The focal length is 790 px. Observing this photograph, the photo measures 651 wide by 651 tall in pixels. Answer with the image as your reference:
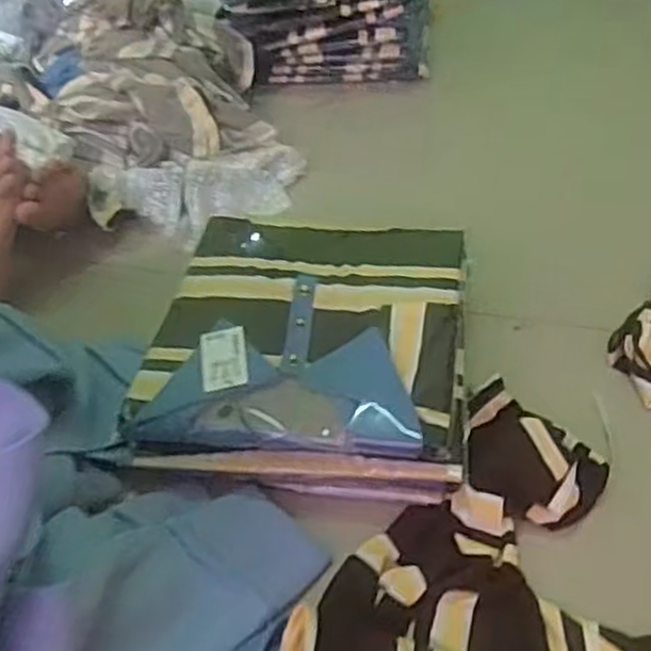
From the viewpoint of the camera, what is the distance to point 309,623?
21.16 inches

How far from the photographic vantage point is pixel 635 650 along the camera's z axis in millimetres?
545

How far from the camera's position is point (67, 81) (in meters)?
1.044

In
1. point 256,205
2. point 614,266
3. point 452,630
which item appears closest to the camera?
point 452,630

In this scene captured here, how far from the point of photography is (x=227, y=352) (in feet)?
2.205

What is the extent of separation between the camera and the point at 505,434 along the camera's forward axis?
0.626 meters

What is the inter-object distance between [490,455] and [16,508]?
346 millimetres

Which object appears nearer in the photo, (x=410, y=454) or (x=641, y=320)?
(x=410, y=454)

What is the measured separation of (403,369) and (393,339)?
32mm

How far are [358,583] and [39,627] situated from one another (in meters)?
0.219

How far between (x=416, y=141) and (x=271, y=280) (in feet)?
1.217

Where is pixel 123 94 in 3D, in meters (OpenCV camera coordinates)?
(-0.257, -0.294, 1.002)

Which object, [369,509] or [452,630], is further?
[369,509]

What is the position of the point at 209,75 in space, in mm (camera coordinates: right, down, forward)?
(-154, -333, 1039)

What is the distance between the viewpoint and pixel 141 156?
41.00 inches

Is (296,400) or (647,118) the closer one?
(296,400)

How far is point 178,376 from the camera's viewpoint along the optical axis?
66.6 centimetres

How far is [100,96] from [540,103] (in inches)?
23.56

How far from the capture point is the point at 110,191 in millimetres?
942

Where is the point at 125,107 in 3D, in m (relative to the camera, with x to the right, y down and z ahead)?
(-0.256, -0.280, 1.011)

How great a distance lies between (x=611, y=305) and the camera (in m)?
0.777

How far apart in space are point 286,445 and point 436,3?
43.70 inches

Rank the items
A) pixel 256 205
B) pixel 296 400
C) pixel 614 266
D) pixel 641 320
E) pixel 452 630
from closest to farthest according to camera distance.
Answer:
1. pixel 452 630
2. pixel 296 400
3. pixel 641 320
4. pixel 614 266
5. pixel 256 205
